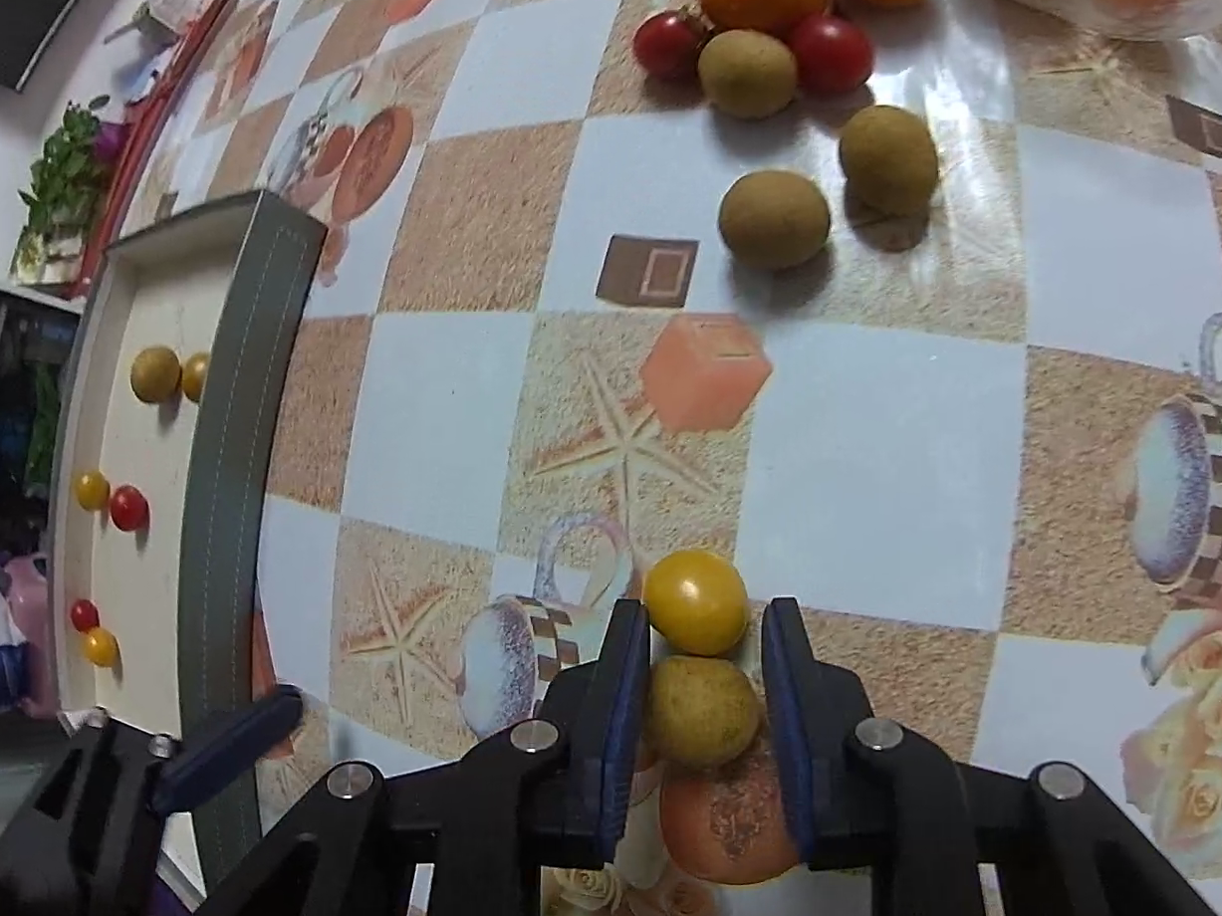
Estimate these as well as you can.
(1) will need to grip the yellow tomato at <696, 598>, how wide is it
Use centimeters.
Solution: roughly 2.0 centimeters
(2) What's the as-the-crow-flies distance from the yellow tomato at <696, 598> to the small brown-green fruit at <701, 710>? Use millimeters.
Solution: roughly 22 millimeters
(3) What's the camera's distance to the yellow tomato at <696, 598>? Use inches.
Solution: About 4.5 inches from the camera.
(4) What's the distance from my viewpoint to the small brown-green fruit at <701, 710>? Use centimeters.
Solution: Maybe 11.0 centimeters.
